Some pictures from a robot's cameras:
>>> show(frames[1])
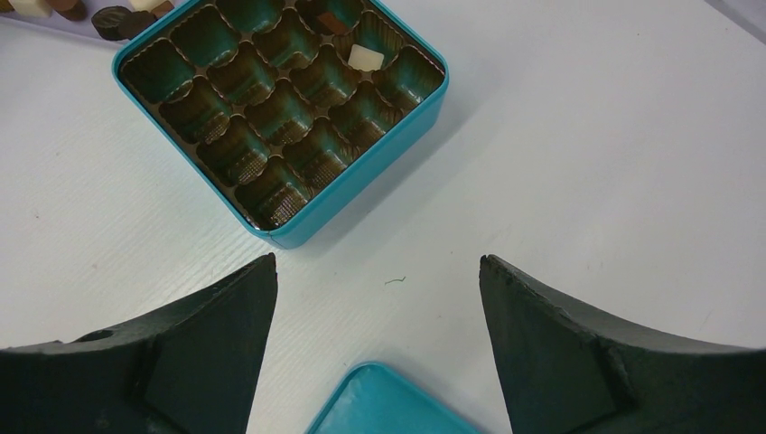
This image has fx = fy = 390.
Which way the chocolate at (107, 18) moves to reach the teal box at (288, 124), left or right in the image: right.
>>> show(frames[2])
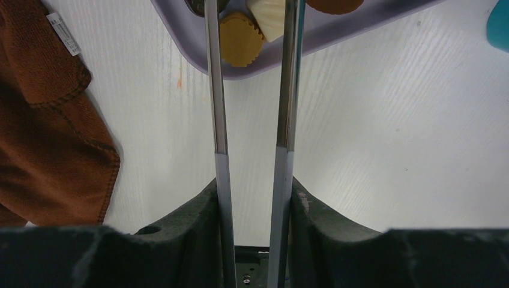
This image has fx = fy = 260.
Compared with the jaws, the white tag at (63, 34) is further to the left in the image.
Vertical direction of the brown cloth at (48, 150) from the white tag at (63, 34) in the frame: down
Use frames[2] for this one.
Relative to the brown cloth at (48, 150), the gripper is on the right.
